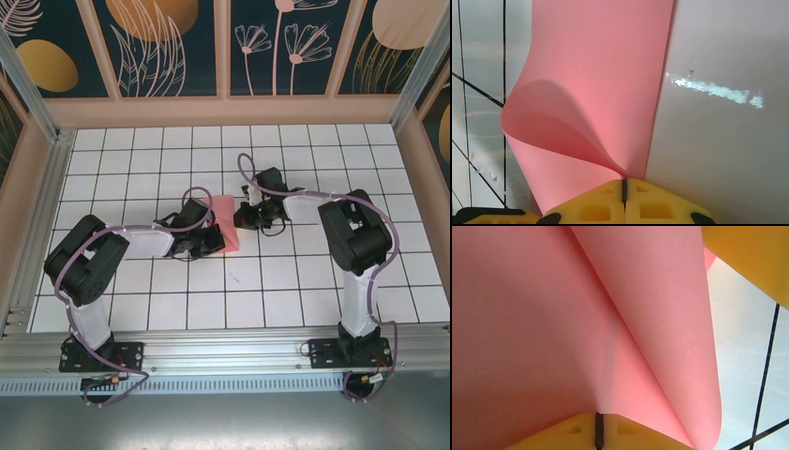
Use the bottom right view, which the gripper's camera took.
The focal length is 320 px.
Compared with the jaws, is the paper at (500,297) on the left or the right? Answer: left
